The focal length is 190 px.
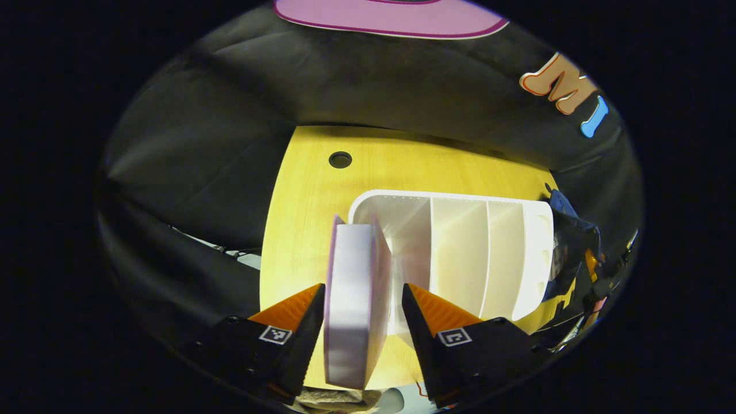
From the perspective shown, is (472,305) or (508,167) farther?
(508,167)

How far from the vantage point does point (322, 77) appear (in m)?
0.23

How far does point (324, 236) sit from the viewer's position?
0.35 m

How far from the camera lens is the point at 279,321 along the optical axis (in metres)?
0.07

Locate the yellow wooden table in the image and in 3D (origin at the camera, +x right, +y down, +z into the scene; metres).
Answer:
(304, 190), at (-0.143, -0.051, 0.389)

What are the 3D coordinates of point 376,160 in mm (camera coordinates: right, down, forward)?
(21, -147, 461)

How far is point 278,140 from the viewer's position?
413 millimetres

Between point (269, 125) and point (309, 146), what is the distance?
13.0 centimetres

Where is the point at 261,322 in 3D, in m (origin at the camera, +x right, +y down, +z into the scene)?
(-0.056, 0.067, 0.067)

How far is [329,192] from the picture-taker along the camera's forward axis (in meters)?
0.39

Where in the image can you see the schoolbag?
(566, 230)

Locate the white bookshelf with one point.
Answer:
(460, 247)

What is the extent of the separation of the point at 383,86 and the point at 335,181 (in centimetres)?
25.4

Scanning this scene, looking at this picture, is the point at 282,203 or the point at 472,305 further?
the point at 282,203

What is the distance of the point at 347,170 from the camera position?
42.2 centimetres

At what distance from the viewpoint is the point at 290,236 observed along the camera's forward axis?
34.0 cm

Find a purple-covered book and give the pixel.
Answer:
(353,299)

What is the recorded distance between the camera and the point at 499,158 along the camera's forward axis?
55.1 cm

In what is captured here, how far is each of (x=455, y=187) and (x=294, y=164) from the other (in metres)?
0.43

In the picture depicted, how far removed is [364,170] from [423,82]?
0.27 m

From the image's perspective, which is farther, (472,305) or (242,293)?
(242,293)
